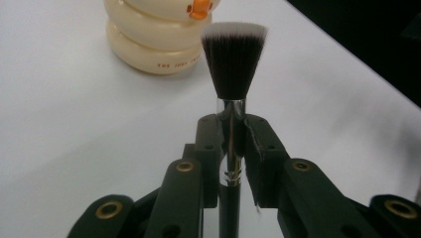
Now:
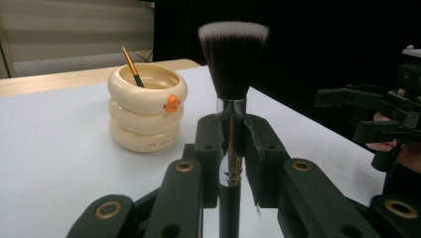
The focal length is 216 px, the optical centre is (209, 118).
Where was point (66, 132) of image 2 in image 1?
[47, 32]
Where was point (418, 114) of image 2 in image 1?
out of view
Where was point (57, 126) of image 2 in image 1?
[33, 21]
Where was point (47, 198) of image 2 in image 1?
[23, 121]
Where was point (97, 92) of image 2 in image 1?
out of view
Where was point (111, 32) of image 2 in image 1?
out of view
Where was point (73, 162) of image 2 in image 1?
[59, 75]
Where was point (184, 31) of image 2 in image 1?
out of view
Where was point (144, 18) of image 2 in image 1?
out of view
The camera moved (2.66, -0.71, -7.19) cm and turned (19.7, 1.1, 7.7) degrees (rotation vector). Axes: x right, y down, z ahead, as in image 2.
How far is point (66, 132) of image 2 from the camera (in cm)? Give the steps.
Same point in image 1: (47, 32)
Lens distortion: small
With the camera's turn undone = (47, 32) rotated by (-19.7, -1.1, -7.7) degrees = (45, 131)
Parallax in x = 45 - 66 = -21 px
Pixels from centre = 45 - 209 = -164 px
Depth = (focal length * move right - pixels from centre * move ahead) / parallax = (216 * 2.66 - (-164) * (-7.19)) / (-21) = (574.56 - 1179.16) / (-21) = -604.6 / (-21) = 28.8 cm
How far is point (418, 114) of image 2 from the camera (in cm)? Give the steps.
Same point in image 1: out of view, so can't triangulate
Estimated depth ≈ 23.2 cm
